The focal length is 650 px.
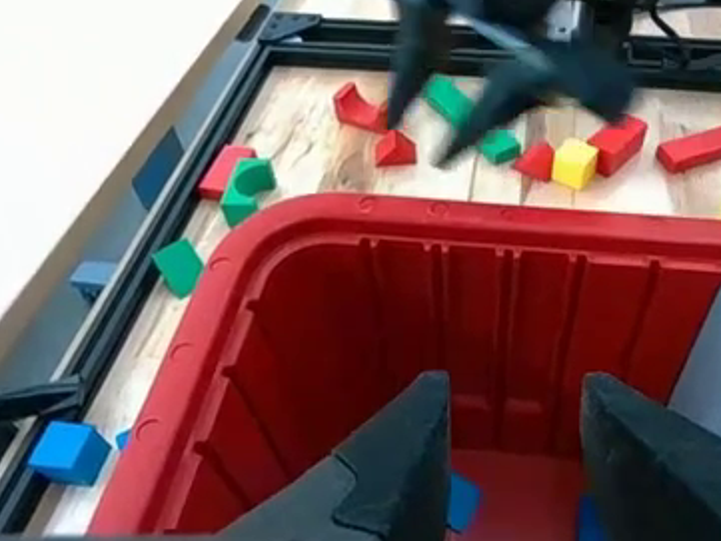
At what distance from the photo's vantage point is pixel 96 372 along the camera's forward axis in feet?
1.612

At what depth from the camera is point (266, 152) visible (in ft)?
2.134

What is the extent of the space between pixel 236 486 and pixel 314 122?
1.552 feet

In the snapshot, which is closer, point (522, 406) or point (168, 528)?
point (168, 528)

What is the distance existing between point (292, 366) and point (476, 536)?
6.51 inches

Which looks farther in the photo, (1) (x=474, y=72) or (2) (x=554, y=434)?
(1) (x=474, y=72)

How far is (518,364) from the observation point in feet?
1.115

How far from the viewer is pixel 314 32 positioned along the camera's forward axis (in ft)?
2.540

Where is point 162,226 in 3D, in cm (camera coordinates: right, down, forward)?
(-16.6, -3.7, 58.3)

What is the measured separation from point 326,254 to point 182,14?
1.878 feet

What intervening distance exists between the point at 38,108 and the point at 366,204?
19.48 inches

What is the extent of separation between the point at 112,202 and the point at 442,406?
55.9 centimetres

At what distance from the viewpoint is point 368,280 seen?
12.29 inches

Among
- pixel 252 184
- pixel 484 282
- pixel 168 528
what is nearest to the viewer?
pixel 168 528

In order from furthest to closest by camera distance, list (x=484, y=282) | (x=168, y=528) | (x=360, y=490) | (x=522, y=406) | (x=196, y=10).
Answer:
(x=196, y=10), (x=522, y=406), (x=484, y=282), (x=168, y=528), (x=360, y=490)

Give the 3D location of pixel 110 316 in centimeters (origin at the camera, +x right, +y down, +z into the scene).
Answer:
(-18.6, 3.5, 52.1)

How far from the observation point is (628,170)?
0.578 m

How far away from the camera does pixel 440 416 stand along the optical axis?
0.088m

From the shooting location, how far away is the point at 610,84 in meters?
0.317

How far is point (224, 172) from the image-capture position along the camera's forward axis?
24.25 inches

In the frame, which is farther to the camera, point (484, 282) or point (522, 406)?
point (522, 406)

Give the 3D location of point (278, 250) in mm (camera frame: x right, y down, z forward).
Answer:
(-35, -9, 296)

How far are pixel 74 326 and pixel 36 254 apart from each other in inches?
2.45
